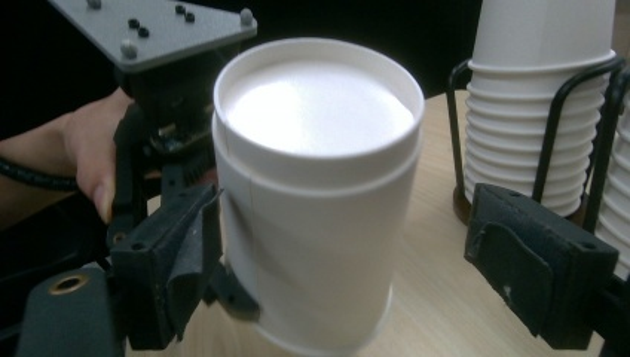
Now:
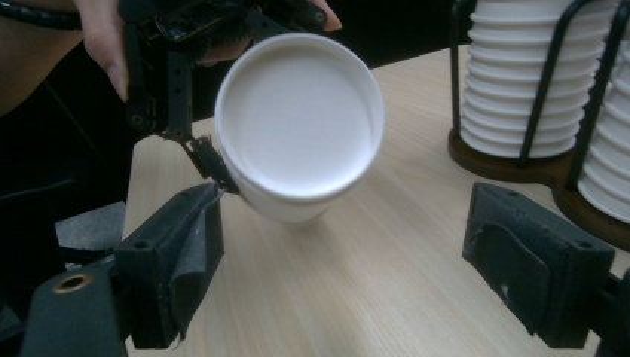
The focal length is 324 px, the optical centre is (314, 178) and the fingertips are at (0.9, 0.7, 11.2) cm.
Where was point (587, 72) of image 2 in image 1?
[587, 139]
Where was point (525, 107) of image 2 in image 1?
[529, 174]
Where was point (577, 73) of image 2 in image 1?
[577, 143]
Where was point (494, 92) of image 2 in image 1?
[495, 160]
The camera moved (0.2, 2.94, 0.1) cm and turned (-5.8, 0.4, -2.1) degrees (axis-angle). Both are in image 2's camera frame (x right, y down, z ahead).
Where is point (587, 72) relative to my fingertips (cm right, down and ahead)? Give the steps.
Match in image 1: (587, 139)
Lens distortion: small
Corrected for the turn = (587, 139) rotated by (5.8, -0.4, 2.1) degrees = (589, 116)
Shift in y = 116 - 72 = 44 px
Pixels from centre = 116 - 178 = -62 px
Depth = (focal length × move down - pixels from centre × move ahead) / shift = (324 × 2.94 - (-62) × 0.1) / 44 = (952.56 - (-6.2)) / 44 = 958.76 / 44 = 21.8 cm
Right of the camera ≈ 18.6 cm
Down from the camera ≈ -7.2 cm
Offset = (right, down, depth) - fingertips = (18.6, -7.2, 21.8) - (0.9, 0.7, 11.2) = (17.7, -7.9, 10.6) cm
Between the fingers? no
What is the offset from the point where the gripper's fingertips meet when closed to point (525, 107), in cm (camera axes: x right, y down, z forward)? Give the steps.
Match in image 1: (529, 174)
Lens distortion: small
Corrected for the turn = (529, 174) rotated by (5.8, -0.4, 2.1) degrees = (527, 149)
Shift in y = 149 - 107 = 42 px
Pixels from centre = 149 - 178 = -29 px
Depth = (focal length × move down - pixels from centre × move ahead) / shift = (324 × 2.94 - (-29) × 0.1) / 42 = (952.56 - (-2.9)) / 42 = 955.46 / 42 = 22.7 cm
Right of the camera ≈ 14.9 cm
Down from the camera ≈ -5.0 cm
Offset = (right, down, depth) - fingertips = (14.9, -5.0, 22.7) - (0.9, 0.7, 11.2) = (14.0, -5.7, 11.5) cm
Between the fingers? no
